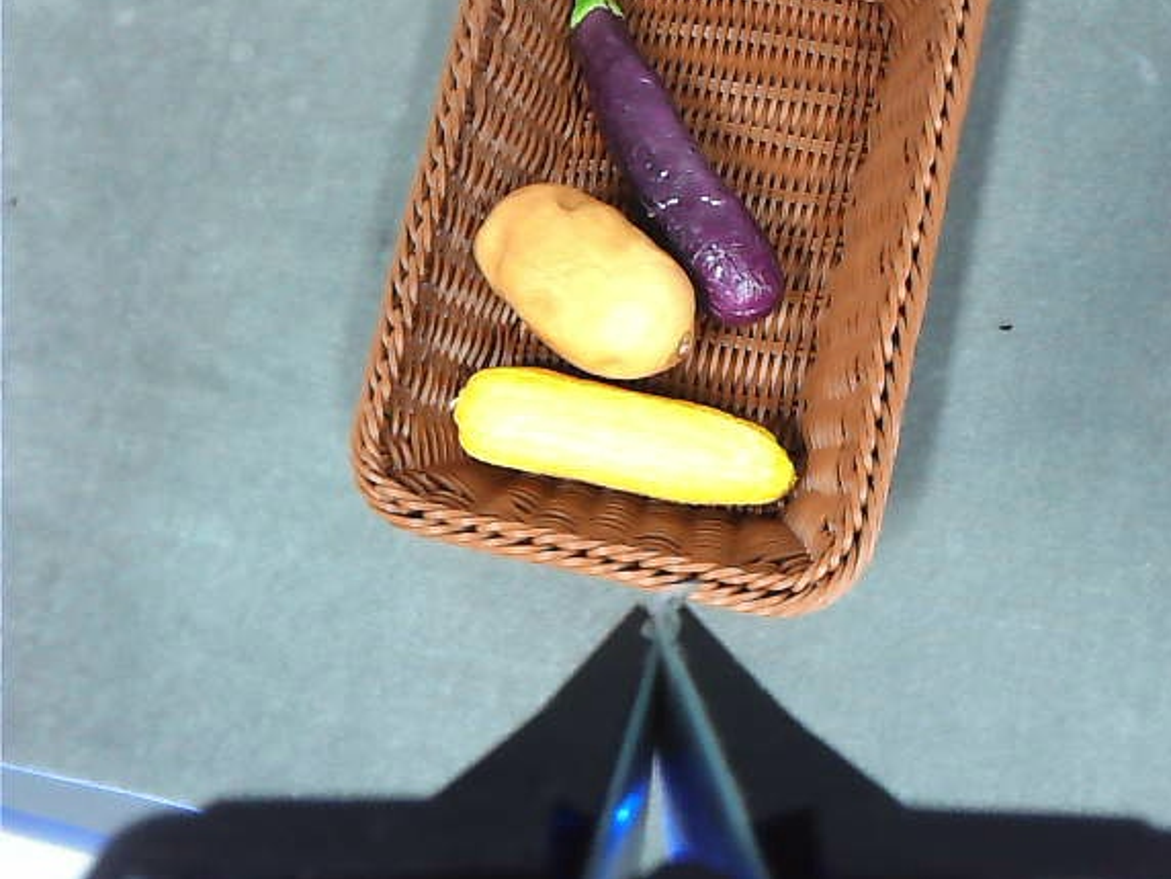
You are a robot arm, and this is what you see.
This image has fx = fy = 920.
Please work out how wide the purple eggplant is. A rough figure will do. Reply in plain English. I'd estimate 3cm.
How long is the yellow corn cob? A rough figure will do. Reply in plain English. I'd say 13cm.
Now determine: the tan-orange potato or the dark grey table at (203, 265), which is farther from the camera? Reply in plain English. The dark grey table is deeper.
How long would the tan-orange potato be if I held it up to a ruler? A rough figure will do. Reply in plain English. I make the tan-orange potato about 9cm.
how wide the yellow corn cob is? A rough figure will do. Reply in plain English. Roughly 4cm.
Does the tan-orange potato fit in 10cm of space side to side? Answer yes or no. Yes
Depth reading at the yellow corn cob? A rough figure will do. Reply in plain English. About 34cm from the camera.
